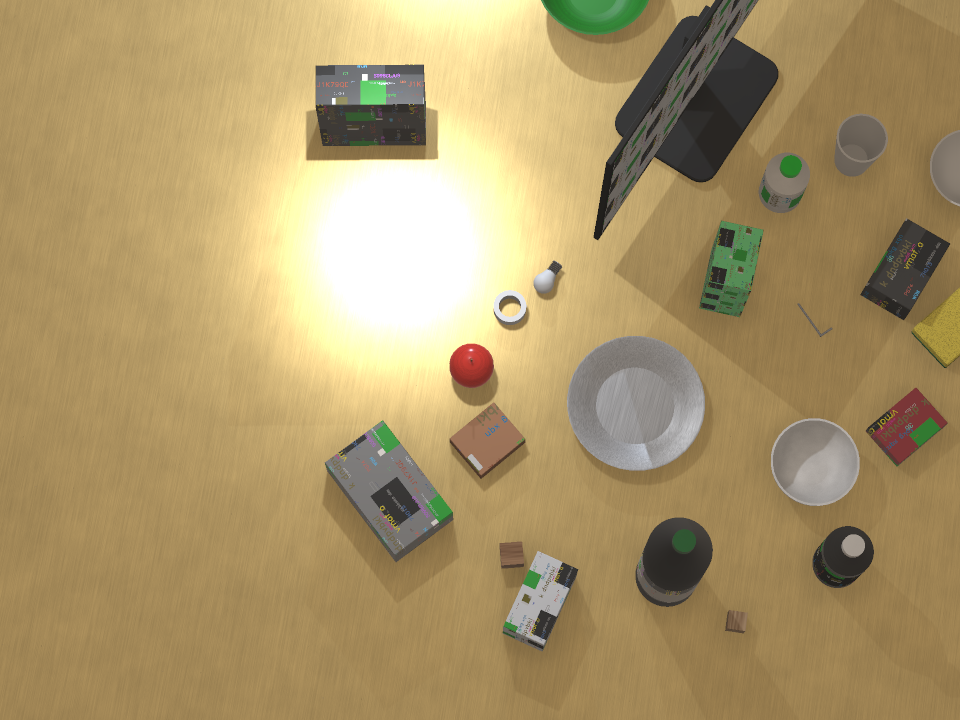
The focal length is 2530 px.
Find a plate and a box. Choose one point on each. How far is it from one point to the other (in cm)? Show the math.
Plate: pixel (636, 403), depth ≈ 362.5 cm
Box: pixel (906, 427), depth ≈ 359.3 cm
Gap across the image ≈ 38.4 cm
Depth gap = 362.5 - 359.3 = 3.2 cm
Distance = √(gap across the image² + depth gap²) = √(38.4² + 3.2²) = 38.5 cm
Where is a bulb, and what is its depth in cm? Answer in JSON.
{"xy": [547, 278], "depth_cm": 364.2}
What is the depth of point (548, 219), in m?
3.692
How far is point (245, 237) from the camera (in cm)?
368.4
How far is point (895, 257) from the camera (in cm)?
361.6
